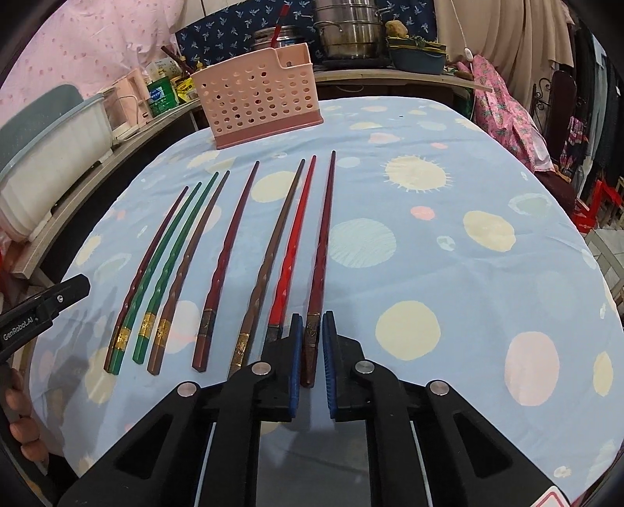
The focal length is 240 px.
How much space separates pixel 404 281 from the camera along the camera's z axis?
138 mm

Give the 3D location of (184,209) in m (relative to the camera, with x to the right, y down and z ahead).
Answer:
(-0.146, -0.060, 0.240)

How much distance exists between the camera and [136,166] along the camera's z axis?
598 millimetres

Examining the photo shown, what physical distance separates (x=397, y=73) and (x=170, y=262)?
85.1cm

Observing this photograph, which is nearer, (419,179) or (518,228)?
(518,228)

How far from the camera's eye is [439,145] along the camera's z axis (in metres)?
0.243

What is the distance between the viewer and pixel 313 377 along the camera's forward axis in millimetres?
111

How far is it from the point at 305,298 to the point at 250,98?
324mm

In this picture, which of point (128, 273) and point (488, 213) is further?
point (128, 273)

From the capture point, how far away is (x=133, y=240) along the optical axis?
22.8 cm

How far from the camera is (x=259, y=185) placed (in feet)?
0.779

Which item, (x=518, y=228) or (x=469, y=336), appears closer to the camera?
(x=469, y=336)

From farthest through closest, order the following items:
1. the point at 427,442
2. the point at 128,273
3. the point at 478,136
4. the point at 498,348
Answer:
1. the point at 478,136
2. the point at 128,273
3. the point at 498,348
4. the point at 427,442

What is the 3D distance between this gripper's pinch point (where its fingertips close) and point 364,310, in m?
0.029

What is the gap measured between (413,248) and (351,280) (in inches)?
1.92

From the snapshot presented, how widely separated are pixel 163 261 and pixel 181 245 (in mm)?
23

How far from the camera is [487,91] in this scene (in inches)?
20.68

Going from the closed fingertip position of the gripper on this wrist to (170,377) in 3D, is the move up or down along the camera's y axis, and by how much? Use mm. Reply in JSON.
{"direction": "down", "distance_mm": 36}

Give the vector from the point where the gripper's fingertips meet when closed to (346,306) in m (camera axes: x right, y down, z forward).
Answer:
(0.017, -0.011, 0.006)

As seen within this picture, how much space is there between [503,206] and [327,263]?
168 millimetres

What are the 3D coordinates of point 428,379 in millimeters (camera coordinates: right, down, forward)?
(56, 57, 99)

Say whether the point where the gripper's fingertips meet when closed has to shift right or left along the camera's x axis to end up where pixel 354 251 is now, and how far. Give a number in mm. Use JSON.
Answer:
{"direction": "right", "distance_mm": 26}

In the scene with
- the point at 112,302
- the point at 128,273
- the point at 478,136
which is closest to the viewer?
the point at 112,302

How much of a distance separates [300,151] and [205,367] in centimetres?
25.5

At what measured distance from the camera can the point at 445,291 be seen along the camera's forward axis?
12.8cm

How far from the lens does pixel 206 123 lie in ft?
2.662

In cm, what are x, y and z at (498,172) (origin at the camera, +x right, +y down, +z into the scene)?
(20.6, -9.9, 19.6)
